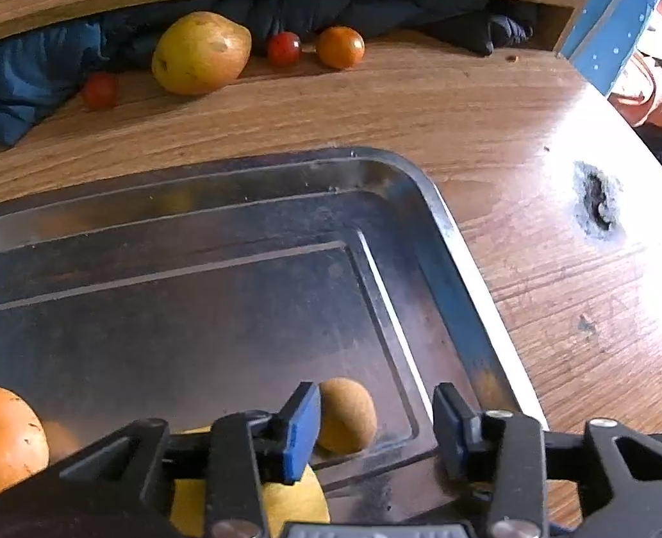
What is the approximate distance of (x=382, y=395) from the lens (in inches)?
7.79

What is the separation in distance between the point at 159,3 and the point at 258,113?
0.100m

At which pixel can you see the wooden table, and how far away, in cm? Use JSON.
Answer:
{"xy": [532, 142], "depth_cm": 30.5}

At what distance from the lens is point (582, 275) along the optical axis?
24.9 cm

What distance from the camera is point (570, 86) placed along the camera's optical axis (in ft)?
1.180

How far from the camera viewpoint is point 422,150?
0.281 metres

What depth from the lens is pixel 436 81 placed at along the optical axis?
12.74 inches

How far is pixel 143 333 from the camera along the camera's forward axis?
0.196 meters

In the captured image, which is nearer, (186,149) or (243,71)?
(186,149)

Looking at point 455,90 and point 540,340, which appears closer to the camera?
point 540,340

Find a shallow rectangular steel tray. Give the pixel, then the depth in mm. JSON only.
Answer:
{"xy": [436, 219], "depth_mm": 236}

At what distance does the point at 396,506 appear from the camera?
173 millimetres

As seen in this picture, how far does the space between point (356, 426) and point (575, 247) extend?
178 mm

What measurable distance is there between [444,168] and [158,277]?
174 millimetres

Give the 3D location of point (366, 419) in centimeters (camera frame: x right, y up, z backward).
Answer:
(1.3, -5.8, -17.6)

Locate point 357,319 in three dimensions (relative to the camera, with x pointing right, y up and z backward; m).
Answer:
(0.012, -0.023, -0.216)

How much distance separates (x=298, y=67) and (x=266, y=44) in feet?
0.093

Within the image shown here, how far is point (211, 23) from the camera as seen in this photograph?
0.799 ft

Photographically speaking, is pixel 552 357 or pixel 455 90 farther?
pixel 455 90

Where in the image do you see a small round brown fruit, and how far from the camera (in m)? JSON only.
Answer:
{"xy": [348, 415], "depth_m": 0.173}
